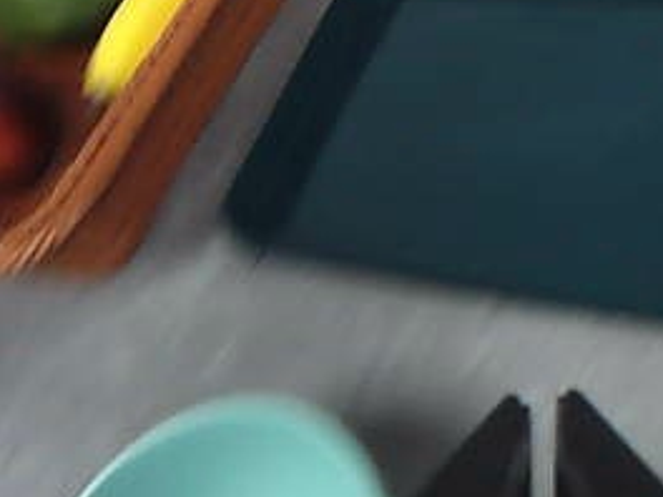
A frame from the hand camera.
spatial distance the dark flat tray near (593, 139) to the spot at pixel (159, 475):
19.8 cm
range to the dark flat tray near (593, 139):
43.2 cm
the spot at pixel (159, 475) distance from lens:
39.5 cm
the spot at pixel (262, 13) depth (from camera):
55.1 cm
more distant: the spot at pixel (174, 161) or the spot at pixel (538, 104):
the spot at pixel (174, 161)
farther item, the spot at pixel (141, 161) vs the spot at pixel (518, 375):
the spot at pixel (141, 161)
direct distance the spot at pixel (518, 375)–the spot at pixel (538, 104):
12.0 cm
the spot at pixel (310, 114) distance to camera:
51.1 cm
